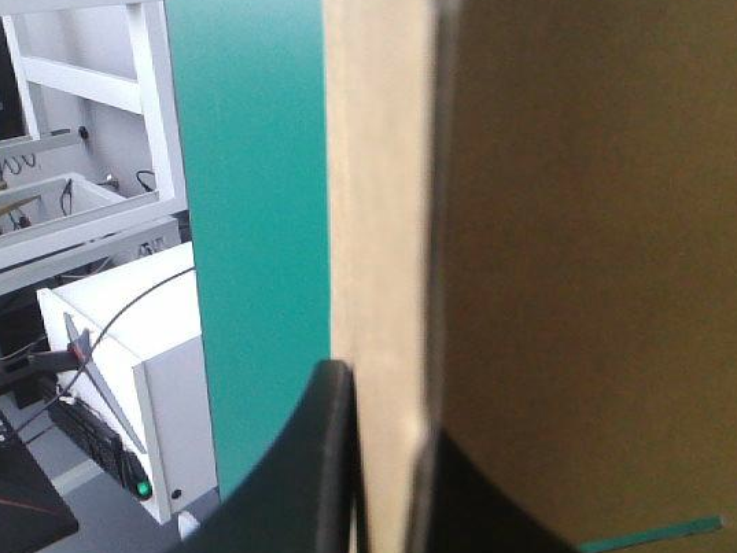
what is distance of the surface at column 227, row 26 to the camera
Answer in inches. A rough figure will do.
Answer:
Depth: 15 in.
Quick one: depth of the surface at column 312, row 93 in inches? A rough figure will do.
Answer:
14 in from the camera.
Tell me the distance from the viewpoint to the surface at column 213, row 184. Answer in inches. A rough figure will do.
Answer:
Close to 18 in.
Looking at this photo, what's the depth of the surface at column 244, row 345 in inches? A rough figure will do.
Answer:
It's roughly 20 in from the lens.
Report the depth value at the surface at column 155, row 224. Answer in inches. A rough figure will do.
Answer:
I'd estimate 88 in.
